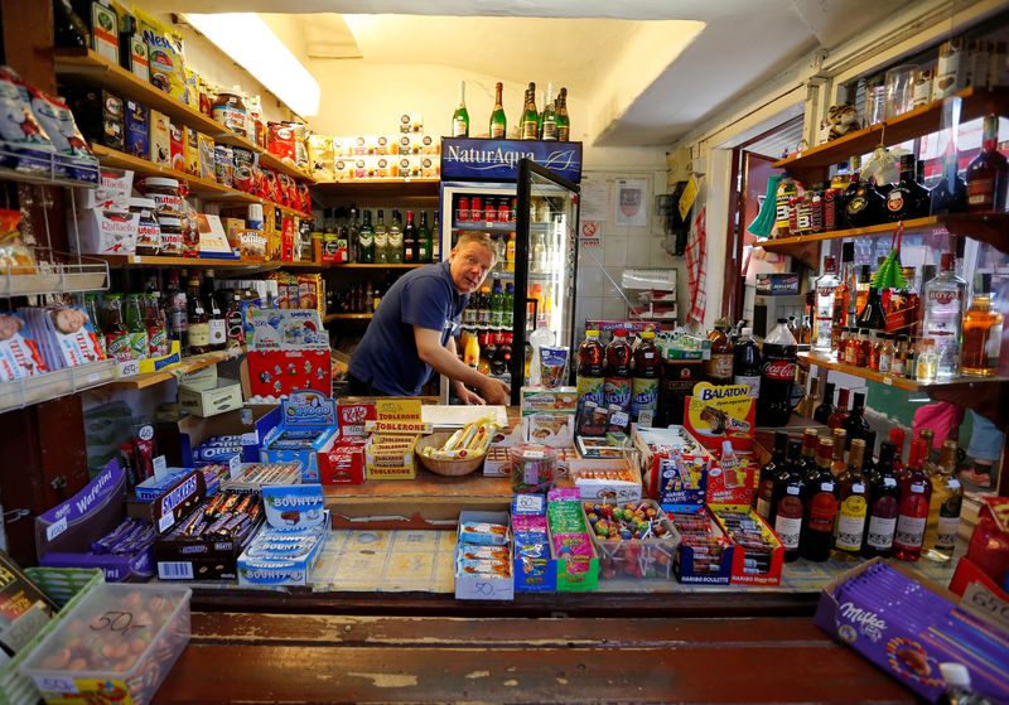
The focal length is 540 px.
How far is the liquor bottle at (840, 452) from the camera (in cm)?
173.1
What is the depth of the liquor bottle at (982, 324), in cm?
172.9
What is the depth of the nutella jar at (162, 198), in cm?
240.7
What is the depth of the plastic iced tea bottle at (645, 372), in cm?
215.0
